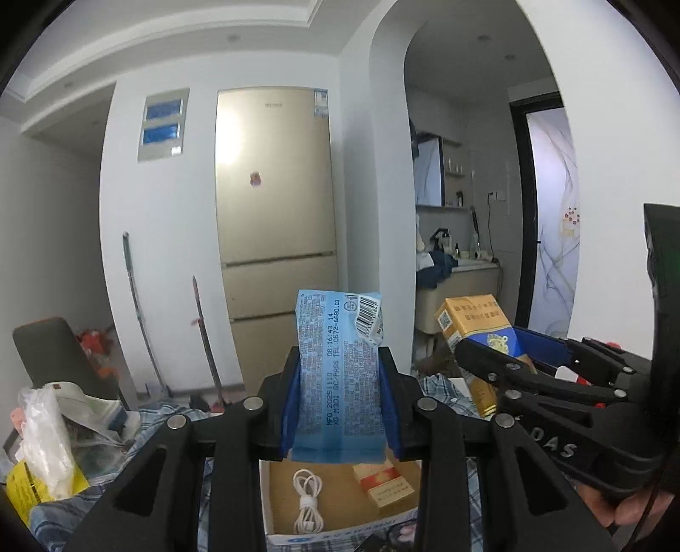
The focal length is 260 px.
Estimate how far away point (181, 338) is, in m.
1.47
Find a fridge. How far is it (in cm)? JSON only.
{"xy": [272, 139], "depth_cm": 97.8}
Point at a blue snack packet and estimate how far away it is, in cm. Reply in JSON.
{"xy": [341, 428], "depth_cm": 9.8}
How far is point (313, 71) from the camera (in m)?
1.38
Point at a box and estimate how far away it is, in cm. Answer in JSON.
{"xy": [475, 317], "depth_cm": 16.0}
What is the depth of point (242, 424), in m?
0.06
